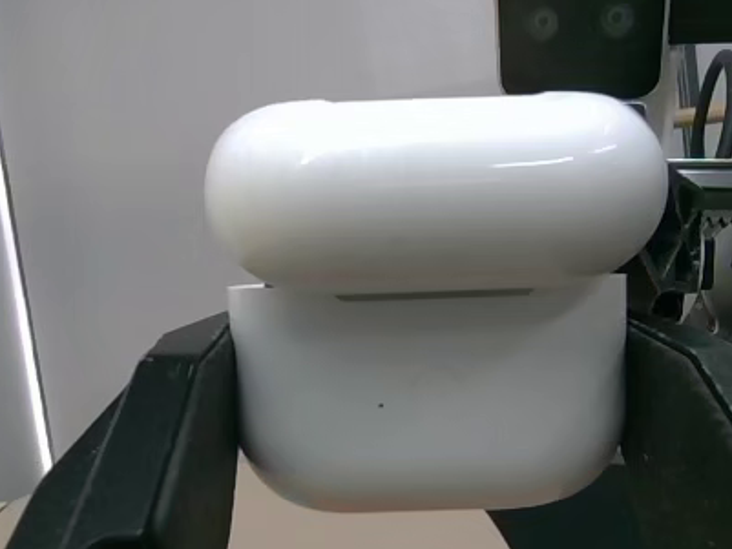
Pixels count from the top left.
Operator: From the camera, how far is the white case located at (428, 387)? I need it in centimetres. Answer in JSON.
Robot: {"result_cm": 8.7}
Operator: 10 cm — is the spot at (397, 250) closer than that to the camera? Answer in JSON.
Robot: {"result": true}
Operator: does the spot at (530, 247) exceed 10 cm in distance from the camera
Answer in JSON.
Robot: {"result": false}
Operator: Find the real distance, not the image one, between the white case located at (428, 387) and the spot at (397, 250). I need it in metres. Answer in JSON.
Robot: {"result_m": 0.021}
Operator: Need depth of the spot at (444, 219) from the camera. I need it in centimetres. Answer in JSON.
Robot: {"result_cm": 7.4}
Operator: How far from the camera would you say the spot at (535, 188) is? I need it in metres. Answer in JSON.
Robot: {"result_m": 0.073}
